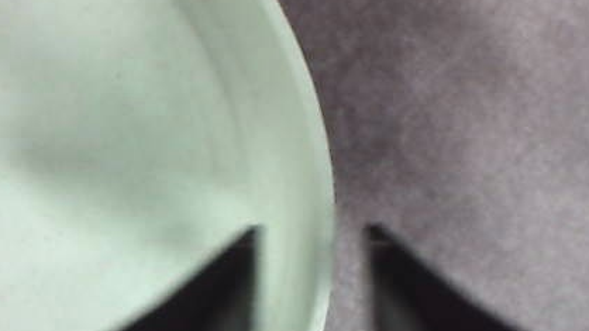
The plate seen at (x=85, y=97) lies ahead of the gripper tips, along the gripper axis, by thirty-four millimetres.
Centering the tool tip on the plate calls for a sideways translation of fifty-six millimetres left.
